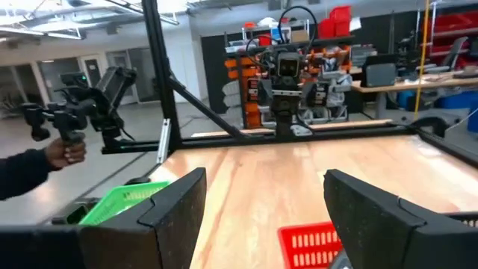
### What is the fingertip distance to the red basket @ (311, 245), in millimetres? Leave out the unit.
222

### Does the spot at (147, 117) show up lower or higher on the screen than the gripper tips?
higher

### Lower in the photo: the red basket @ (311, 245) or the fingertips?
the red basket @ (311, 245)

